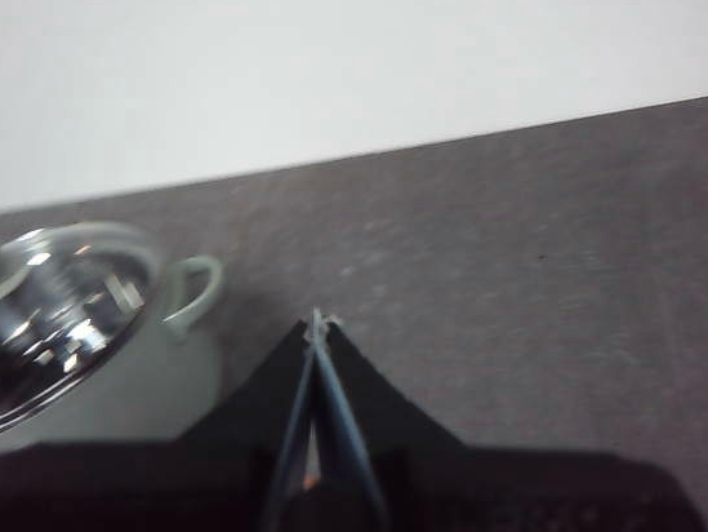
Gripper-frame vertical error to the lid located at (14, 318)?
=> 17.0 centimetres down
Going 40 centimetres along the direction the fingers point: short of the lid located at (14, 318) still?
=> no
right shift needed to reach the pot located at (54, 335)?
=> no
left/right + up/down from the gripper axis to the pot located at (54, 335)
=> 22.1 centimetres left / 19.1 centimetres down
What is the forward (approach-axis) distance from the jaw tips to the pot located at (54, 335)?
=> approximately 31.3 centimetres
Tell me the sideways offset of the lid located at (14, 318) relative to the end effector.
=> 24.6 centimetres left
